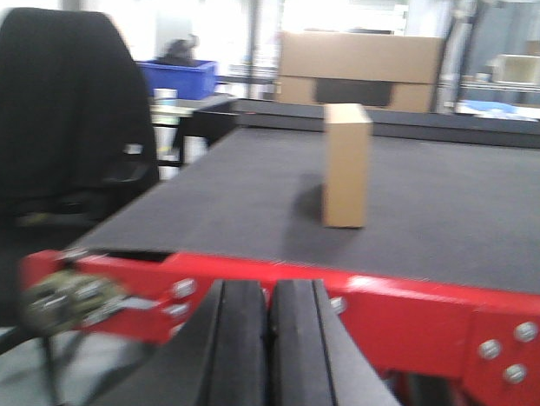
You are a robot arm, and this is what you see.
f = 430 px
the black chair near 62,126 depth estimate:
104.8 cm
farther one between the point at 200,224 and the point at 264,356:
the point at 200,224
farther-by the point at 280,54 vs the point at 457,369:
82.5 cm
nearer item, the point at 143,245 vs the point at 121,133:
the point at 143,245
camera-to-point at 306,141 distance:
116.4 cm
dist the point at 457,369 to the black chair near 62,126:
99.4 cm
